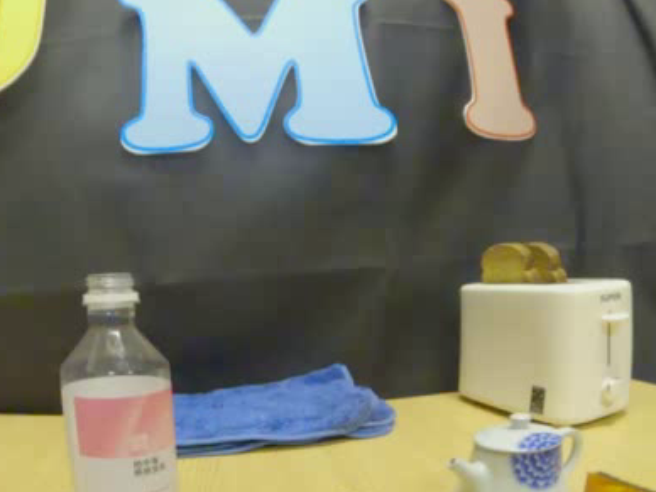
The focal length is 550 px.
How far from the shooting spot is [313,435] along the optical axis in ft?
1.733

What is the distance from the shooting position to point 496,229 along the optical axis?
75.2 centimetres

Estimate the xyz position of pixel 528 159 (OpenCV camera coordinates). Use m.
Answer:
(0.311, -0.148, 0.781)

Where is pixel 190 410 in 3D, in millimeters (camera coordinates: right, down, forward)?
(-152, 214, 577)

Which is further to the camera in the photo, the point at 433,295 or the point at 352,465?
the point at 433,295

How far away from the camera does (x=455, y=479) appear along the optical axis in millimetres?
420

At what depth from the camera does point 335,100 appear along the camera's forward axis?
2.312ft

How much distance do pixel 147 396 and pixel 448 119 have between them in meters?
0.634

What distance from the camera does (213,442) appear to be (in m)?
0.500

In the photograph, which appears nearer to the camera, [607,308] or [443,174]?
[607,308]

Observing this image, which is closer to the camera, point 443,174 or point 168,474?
point 168,474

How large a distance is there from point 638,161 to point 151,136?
81.3 centimetres

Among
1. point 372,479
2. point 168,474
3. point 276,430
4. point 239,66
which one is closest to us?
point 168,474

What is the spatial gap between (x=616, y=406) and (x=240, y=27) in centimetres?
70.4

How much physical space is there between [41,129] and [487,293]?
60.9 cm

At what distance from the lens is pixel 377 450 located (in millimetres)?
509

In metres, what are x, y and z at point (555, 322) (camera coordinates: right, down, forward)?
(0.237, 0.082, 0.518)

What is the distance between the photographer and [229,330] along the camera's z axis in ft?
2.172

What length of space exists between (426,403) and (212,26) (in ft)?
2.104

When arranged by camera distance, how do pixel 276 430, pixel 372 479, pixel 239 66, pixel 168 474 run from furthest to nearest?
pixel 239 66 > pixel 276 430 > pixel 372 479 > pixel 168 474

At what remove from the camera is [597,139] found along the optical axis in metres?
0.827

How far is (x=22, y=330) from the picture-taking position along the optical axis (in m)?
0.596

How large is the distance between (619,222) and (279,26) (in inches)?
25.00
